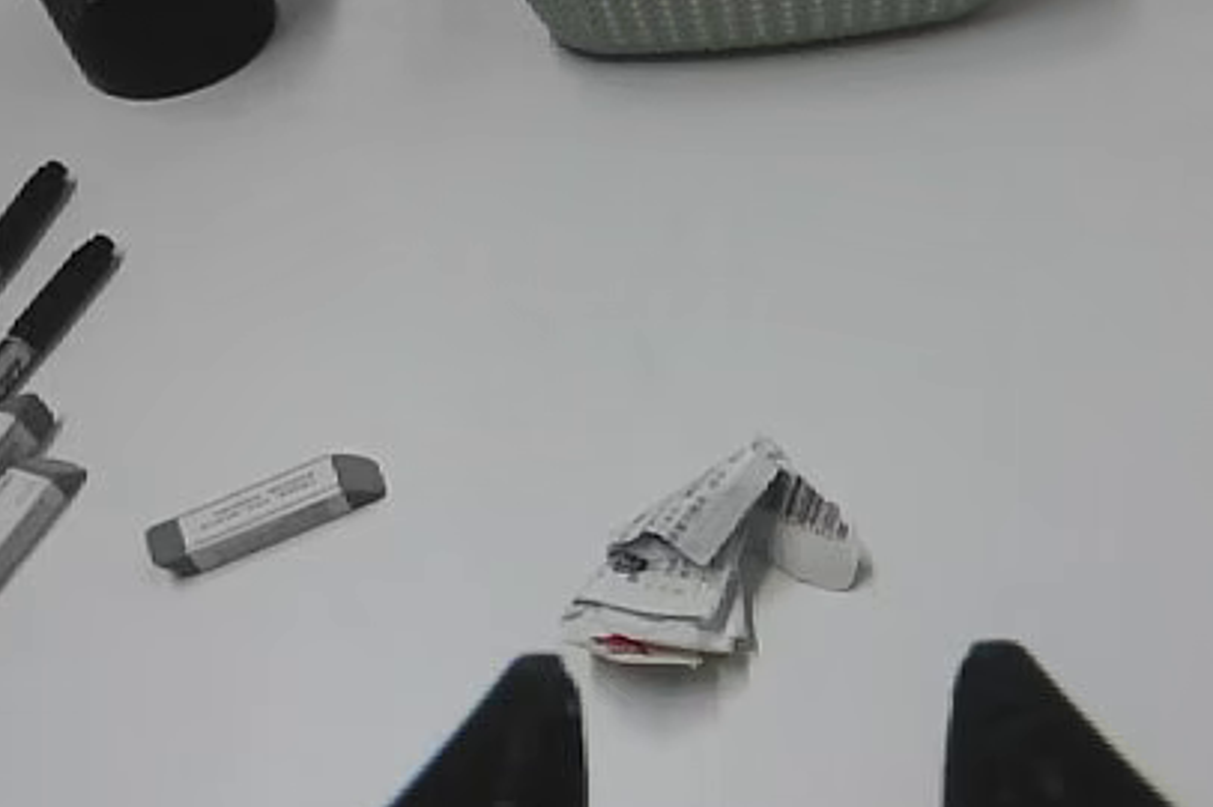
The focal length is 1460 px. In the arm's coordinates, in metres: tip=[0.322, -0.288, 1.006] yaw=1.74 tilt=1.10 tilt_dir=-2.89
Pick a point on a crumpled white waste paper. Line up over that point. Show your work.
Crumpled white waste paper: at (694, 563)
Spot straight below the gripper: below the picture
Error right in the picture ≈ -0.041 m
Error up in the picture ≈ 0.146 m
Picture right, in the arm's axes = (cos(yaw), sin(yaw)) = (cos(1.74), sin(1.74)) = (-0.168, 0.986)
Picture up, in the arm's axes = (-sin(yaw), cos(yaw)) = (-0.986, -0.168)
Move = error right × picture right + error up × picture up = -0.041 × (-0.168, 0.986) + 0.146 × (-0.986, -0.168) = (-0.137, -0.065) m
Goal = tip + move = (0.322, -0.288) + (-0.137, -0.065) = (0.185, -0.353) m
Distance to move = √((-0.137)² + (-0.065)²) = 0.152 m
Lined up already (within 0.02 m)? 0.152 ≥ 0.02, so no
